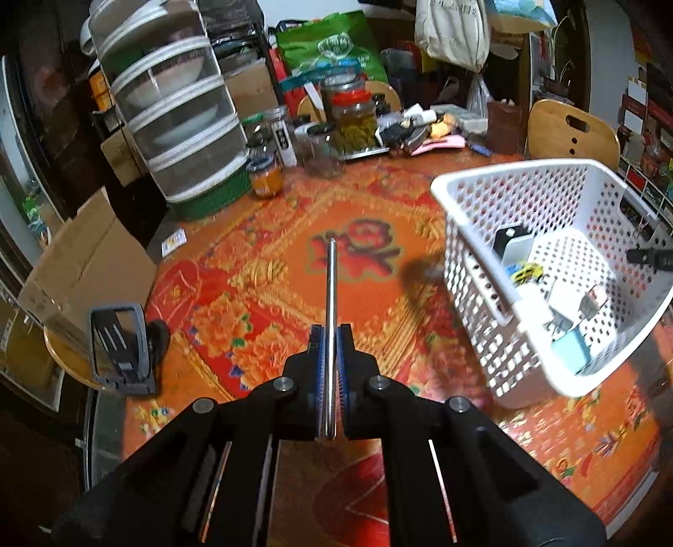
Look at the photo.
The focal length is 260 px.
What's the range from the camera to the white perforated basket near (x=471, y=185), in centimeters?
22
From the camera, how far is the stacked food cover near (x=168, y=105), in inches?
14
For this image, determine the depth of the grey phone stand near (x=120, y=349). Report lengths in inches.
10
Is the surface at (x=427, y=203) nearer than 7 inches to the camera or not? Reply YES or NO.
NO
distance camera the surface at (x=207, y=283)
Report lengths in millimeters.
379
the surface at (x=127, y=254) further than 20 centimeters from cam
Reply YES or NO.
YES
